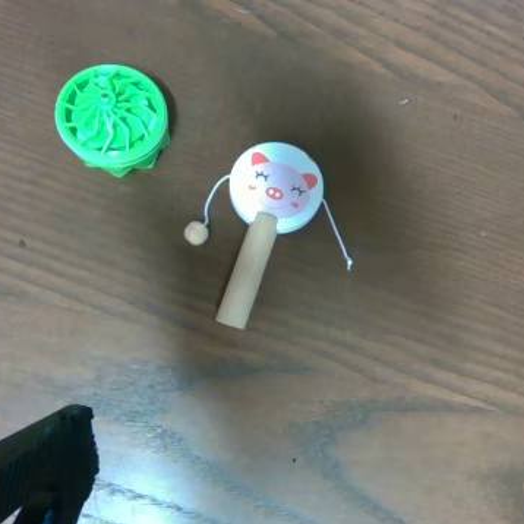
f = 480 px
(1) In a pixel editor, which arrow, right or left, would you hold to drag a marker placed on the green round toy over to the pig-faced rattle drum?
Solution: Right.
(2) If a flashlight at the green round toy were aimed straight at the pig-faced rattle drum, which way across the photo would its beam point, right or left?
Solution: Right.
